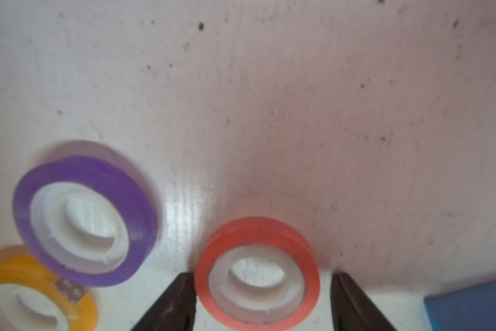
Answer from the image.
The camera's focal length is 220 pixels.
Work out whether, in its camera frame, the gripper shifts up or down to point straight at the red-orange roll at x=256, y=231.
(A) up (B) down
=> A
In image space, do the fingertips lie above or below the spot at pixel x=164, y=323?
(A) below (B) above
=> B
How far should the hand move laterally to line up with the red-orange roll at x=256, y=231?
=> Left: 0.6cm
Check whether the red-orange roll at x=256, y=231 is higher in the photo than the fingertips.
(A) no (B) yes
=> B
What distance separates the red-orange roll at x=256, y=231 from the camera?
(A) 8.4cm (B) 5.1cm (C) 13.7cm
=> A
